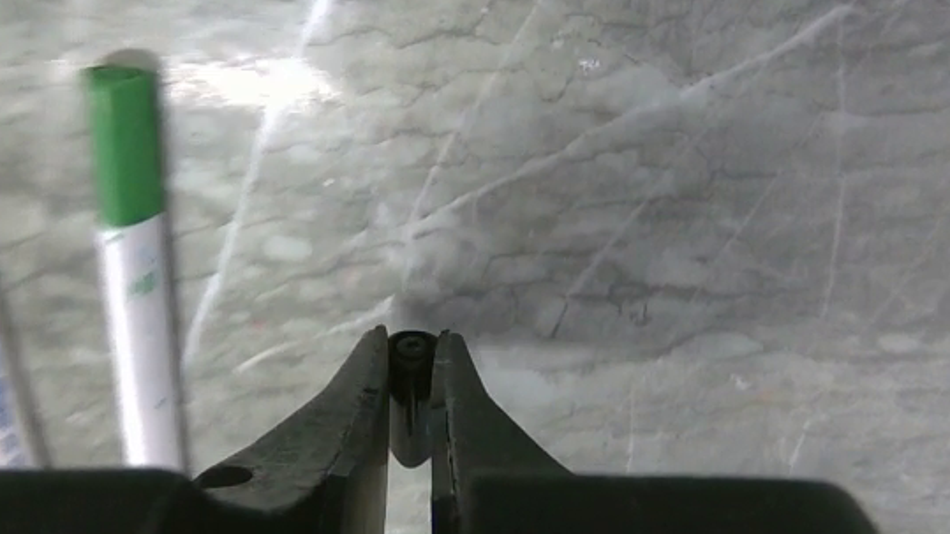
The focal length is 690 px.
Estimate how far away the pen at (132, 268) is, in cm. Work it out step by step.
Physical size ~ 1.3 cm
Edge pixels: (101, 270), (167, 266)
Apparent size = sqrt((167 - 101)**2 + (270 - 266)**2) = 66 px
Depth = focal length * physical size / apparent size = 690 * 1.3 / 66 = 13.6 cm
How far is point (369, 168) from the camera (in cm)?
14.3
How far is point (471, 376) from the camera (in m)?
0.12
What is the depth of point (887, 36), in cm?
12.5
